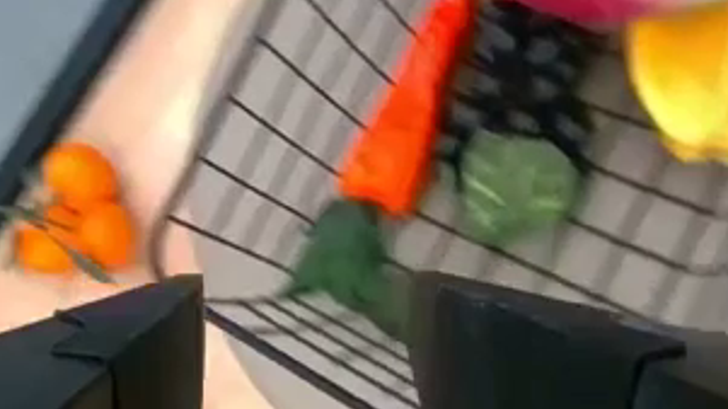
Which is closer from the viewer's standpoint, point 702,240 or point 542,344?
point 542,344

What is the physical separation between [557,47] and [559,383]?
35.3 centimetres

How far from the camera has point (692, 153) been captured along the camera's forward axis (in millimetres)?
381

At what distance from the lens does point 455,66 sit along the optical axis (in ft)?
1.394

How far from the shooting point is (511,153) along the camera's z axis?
39.9cm

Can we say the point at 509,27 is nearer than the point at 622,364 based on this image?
No

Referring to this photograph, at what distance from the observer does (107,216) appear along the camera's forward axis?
0.464m

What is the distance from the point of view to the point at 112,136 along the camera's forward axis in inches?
19.61

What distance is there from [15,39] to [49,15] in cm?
9.1

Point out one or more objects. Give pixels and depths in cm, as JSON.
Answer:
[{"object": "orange carrot", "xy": [402, 105], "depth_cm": 42.3}]

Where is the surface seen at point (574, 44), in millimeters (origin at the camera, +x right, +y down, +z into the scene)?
(102, -80, 410)

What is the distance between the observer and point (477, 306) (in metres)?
0.092

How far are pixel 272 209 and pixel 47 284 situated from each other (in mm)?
157

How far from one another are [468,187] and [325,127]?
0.102m

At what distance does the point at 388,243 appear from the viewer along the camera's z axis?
0.437 meters

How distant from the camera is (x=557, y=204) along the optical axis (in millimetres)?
398

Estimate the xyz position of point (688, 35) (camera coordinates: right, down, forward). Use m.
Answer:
(0.133, -0.071, 0.352)
